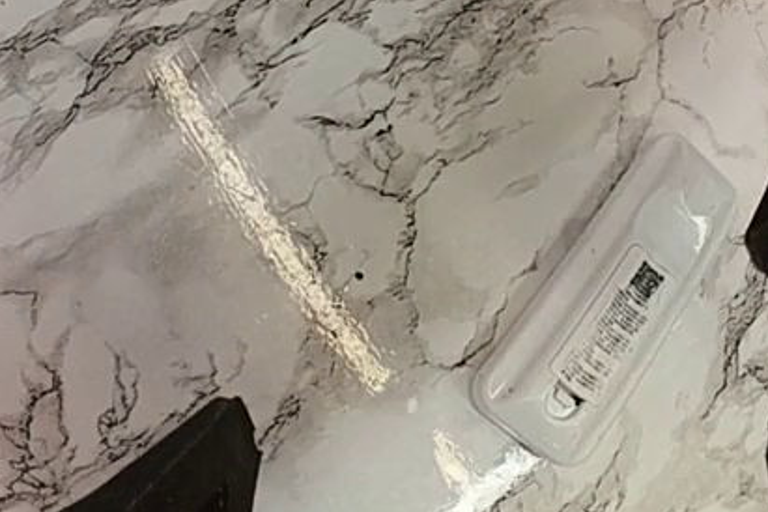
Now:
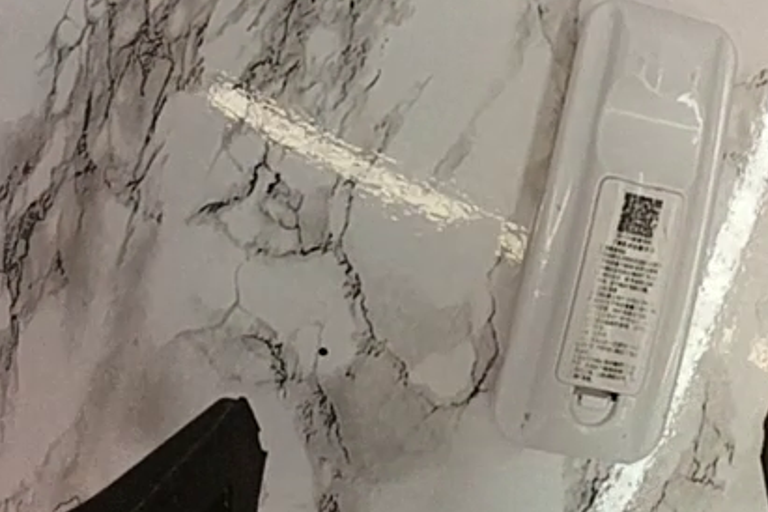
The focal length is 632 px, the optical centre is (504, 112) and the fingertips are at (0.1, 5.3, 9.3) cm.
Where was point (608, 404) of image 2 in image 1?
[572, 405]
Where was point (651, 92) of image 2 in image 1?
[682, 204]
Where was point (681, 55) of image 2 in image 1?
[708, 191]
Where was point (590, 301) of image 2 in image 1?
[594, 322]
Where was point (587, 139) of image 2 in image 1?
[630, 213]
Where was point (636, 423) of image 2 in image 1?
[585, 430]
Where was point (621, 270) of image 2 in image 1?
[621, 311]
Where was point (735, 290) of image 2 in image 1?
[669, 376]
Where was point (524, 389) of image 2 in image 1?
[514, 368]
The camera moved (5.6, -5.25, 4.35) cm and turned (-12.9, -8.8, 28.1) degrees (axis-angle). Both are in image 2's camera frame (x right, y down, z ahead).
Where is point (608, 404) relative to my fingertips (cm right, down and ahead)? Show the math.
In image 1: (572, 405)
Lens distortion: large, but it mostly cancels out here
Corrected for the turn = (572, 405) rotated by (12.9, 8.8, -28.1) degrees = (756, 173)
Disparity in y = 173 - 404 = -231 px
Pixels from centre = 173 - 112 = 61 px
Depth = (focal length × move down - pixels from centre × move ahead) / disparity = (632 × (-5.25) - 61 × 4.35) / (-231) = (-3318 - 265.35) / (-231) = -3583.35 / (-231) = 15.5 cm
Right of the camera ≈ 2.8 cm
Down from the camera ≈ 7.8 cm
From the fingertips = (right, down, depth) - fingertips = (2.8, 7.8, 15.5) - (0.1, 5.3, 9.3) = (2.7, 2.5, 6.2) cm
Would closing now pinch that exact spot? no
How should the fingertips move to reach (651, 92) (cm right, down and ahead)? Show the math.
In image 1: (682, 204)
Lens distortion: small
Corrected for the turn = (682, 204) rotated by (12.9, 8.8, -28.1) degrees = (780, -58)
Disparity in y = -58 - 92 = -150 px
Pixels from centre = -58 - 112 = -170 px
Depth = (focal length × move down - pixels from centre × move ahead) / disparity = (632 × (-5.25) - (-170) × 4.35) / (-150) = (-3318 - (-739.5)) / (-150) = -2578.5 / (-150) = 17.2 cm
Right of the camera = (x - centre x) × depth / focal length = (651 - 504) × 17.2 / 632 = 4.0 cm
Down from the camera = (y - centre y) × depth / focal length = (92 - 112) × 17.2 / 632 = -0.5 cm
From the fingertips = (right, down, depth) - fingertips = (4.0, -0.5, 17.2) - (0.1, 5.3, 9.3) = (3.9, -5.8, 7.9) cm
Would closing now pinch that exact spot? no
